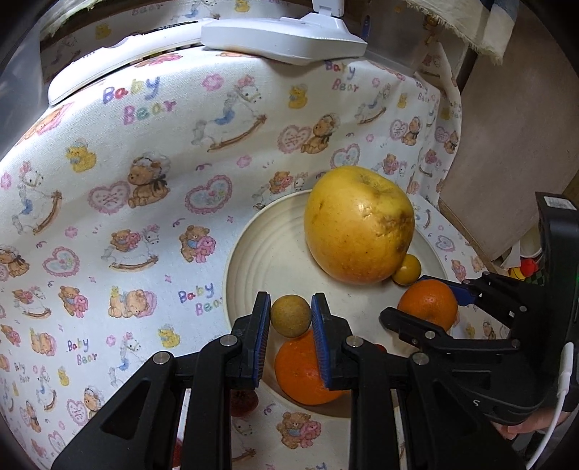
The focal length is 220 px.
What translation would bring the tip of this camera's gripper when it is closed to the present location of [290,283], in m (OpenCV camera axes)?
(0.002, -0.001, 0.041)

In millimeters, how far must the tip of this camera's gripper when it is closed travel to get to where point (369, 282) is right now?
64

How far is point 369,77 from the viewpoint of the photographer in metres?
0.132

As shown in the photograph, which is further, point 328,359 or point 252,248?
point 252,248

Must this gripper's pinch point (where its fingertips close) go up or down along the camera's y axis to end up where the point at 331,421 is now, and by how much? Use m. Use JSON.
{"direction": "down", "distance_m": 0.095}

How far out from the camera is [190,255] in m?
0.169

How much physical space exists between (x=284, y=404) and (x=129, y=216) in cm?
16.3

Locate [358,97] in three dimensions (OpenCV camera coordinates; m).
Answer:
(0.056, -0.115, 0.144)

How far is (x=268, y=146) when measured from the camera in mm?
144

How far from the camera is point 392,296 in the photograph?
0.580 feet

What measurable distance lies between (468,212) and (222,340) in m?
0.363

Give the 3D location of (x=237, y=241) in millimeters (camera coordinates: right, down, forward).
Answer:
(-37, 0, 159)

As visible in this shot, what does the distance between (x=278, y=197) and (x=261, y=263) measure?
0.062 meters

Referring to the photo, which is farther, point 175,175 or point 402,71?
point 402,71

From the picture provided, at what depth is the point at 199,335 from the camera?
0.143 m

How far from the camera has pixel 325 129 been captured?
0.158m

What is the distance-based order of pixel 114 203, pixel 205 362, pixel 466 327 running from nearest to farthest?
1. pixel 205 362
2. pixel 114 203
3. pixel 466 327

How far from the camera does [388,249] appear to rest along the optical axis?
0.431ft

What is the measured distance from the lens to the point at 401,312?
13.8 centimetres

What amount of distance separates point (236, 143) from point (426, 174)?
30.4 centimetres

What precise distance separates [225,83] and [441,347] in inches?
7.25

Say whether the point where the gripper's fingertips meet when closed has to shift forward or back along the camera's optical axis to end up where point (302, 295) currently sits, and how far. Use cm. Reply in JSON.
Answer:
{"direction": "forward", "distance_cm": 3.7}

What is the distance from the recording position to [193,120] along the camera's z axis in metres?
0.098

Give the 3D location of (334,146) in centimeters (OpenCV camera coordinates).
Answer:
(4.1, -8.4, 18.2)

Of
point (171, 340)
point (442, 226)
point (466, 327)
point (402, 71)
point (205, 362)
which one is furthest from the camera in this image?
point (442, 226)

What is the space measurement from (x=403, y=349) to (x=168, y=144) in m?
0.221

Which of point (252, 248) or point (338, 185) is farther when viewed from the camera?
point (252, 248)
